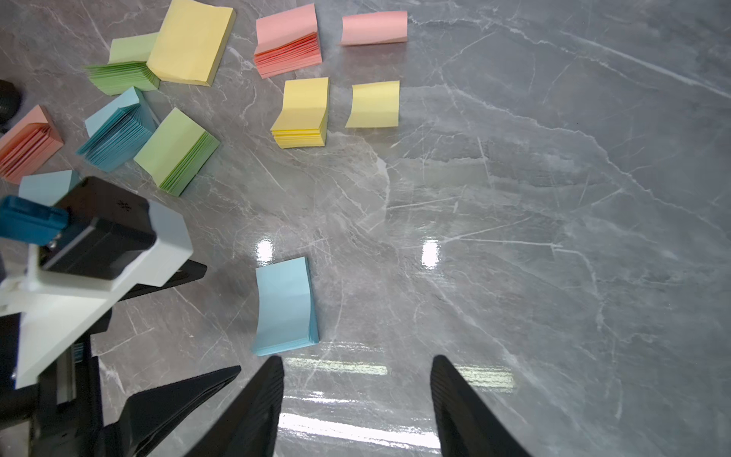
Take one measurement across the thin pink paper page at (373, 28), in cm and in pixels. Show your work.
Actual span ≈ 7.4 cm
Edges: (343, 30), (407, 26)
Apparent span = √((407 - 343)² + (30 - 26)²) = 64 px
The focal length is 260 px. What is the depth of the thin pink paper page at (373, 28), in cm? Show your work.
Distance from the camera = focal length · actual span / apparent span = 260 · 7.4 / 64 = 30.1 cm
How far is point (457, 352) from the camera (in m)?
0.223
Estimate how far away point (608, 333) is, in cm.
21.0
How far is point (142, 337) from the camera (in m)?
0.270
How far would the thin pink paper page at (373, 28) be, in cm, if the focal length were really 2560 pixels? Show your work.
Distance from the camera = focal length · actual span / apparent span = 2560 · 7.4 / 64 = 296.0 cm
